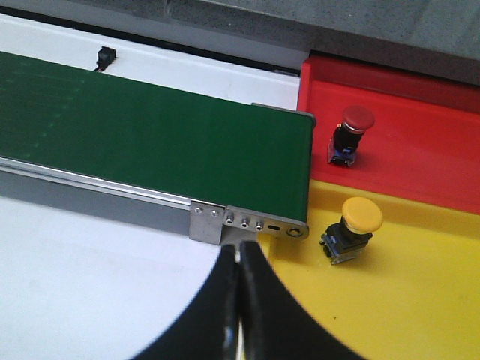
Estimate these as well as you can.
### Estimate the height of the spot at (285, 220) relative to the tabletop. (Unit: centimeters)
6.9 cm

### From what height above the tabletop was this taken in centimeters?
35.2 cm

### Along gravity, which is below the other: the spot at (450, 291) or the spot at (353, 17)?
the spot at (450, 291)

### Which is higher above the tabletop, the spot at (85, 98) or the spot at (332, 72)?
the spot at (85, 98)

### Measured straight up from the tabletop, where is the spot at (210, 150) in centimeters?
6.9 cm

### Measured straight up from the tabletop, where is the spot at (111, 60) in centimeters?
0.0 cm

